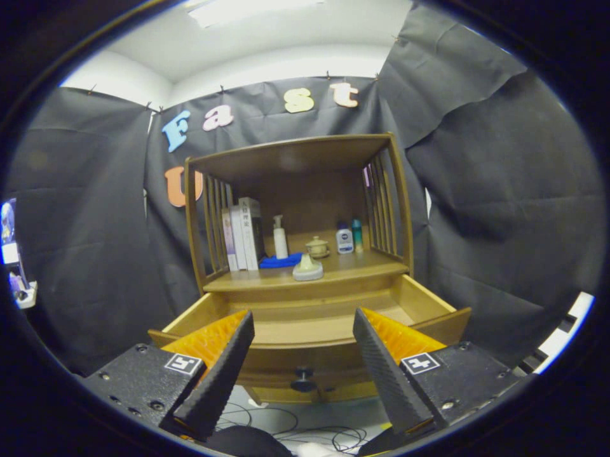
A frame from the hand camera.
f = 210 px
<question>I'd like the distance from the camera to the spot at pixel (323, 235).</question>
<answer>Around 80.6 centimetres.</answer>
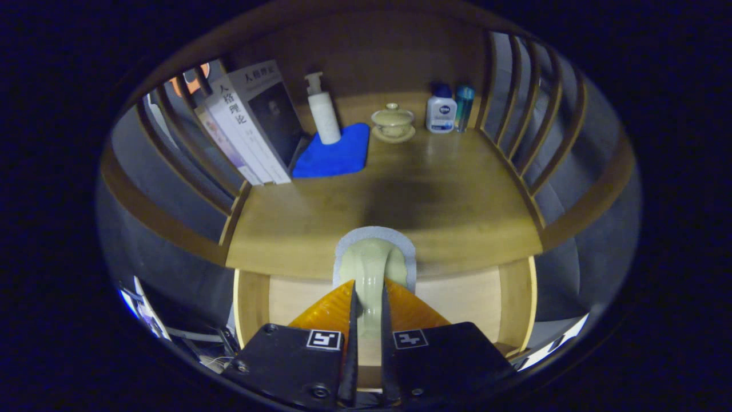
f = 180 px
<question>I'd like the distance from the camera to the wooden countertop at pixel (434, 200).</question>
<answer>Around 25.9 centimetres.</answer>
